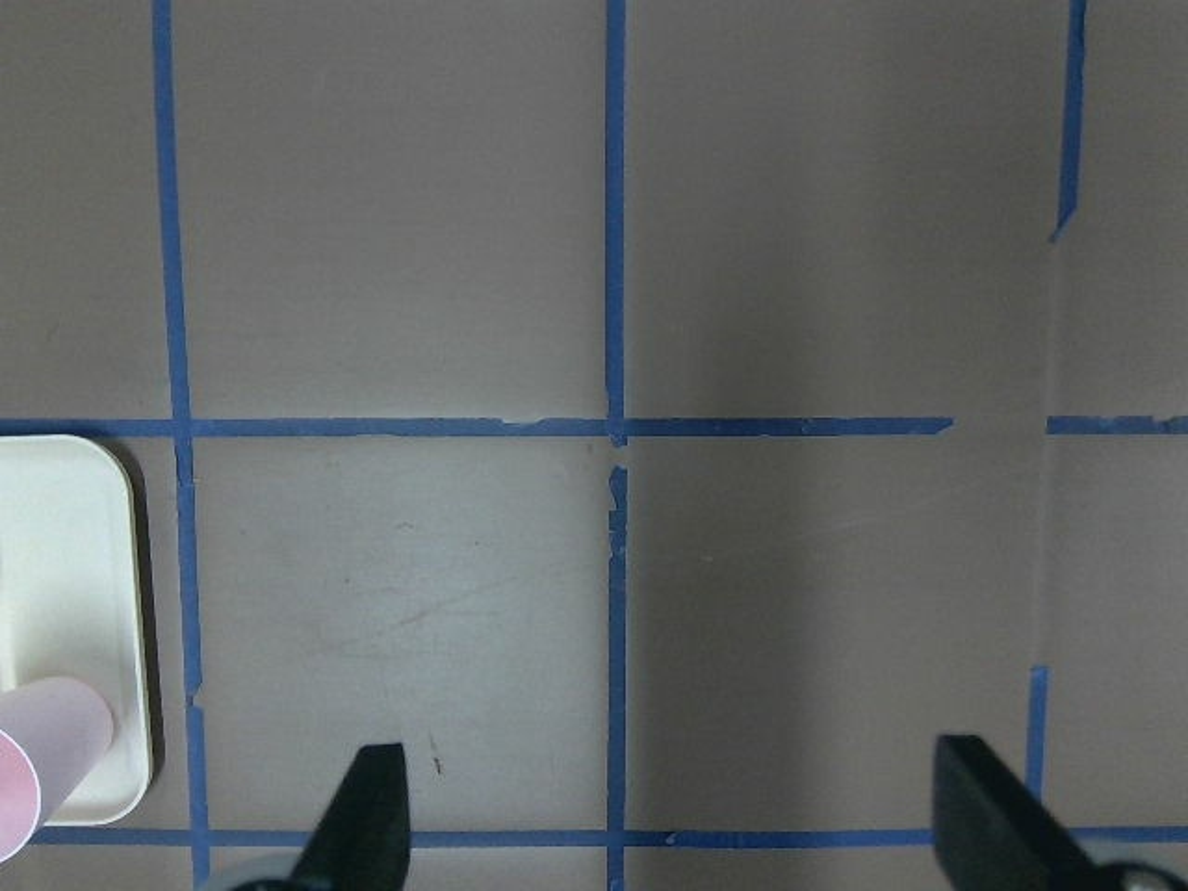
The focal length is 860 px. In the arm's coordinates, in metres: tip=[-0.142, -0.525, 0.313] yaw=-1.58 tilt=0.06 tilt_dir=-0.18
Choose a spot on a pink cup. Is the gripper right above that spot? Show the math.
Pink cup: at (56, 723)
Going straight down, the gripper lands at: (621, 519)
Error right in the image ≈ -0.293 m
Error up in the image ≈ -0.093 m
Image right, in the arm's axes = (cos(yaw), sin(yaw)) = (cos(-1.58), sin(-1.58)) = (-0.009, -1.000)
Image up, in the arm's axes = (-sin(yaw), cos(yaw)) = (1.000, -0.009)
Move = error right * image right + error up * image up = -0.293 * (-0.009, -1.000) + (-0.093) * (1.000, -0.009) = (-0.090, 0.294) m
Target = tip + move = (-0.142, -0.525) + (-0.090, 0.294) = (-0.232, -0.231) m
Length of the move = sqrt((-0.090)^2 + 0.294^2) = 0.307 m
Lined up (within 0.02 m)? 0.307 >= 0.02, so no
